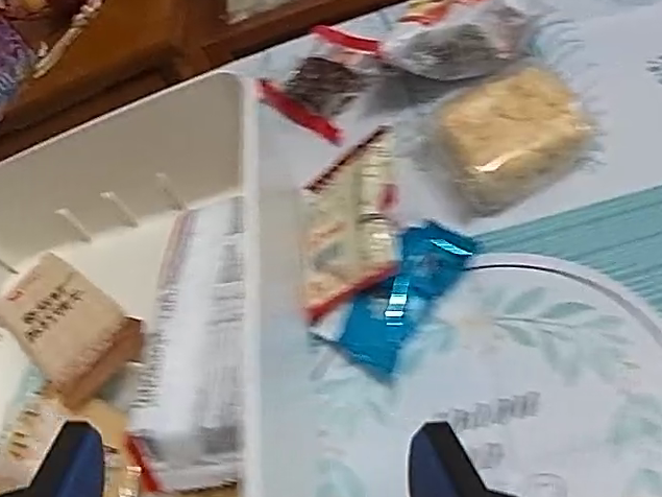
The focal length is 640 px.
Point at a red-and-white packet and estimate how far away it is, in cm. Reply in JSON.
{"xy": [346, 216], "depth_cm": 31.0}
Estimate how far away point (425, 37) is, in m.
0.323
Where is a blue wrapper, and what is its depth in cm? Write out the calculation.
Location: (406, 296)
Edge pixels: (349, 363), (444, 226)
Size in the image = √((444 - 349)² + (363 - 226)²) = 167 px
True size ≈ 7.8 cm
Depth = focal length · true size / size in the image = 640 · 7.8 / 167 = 29.9 cm
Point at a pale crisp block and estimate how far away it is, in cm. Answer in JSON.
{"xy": [510, 132], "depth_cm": 29.3}
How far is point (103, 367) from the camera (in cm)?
33.7
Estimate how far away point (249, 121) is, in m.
0.291
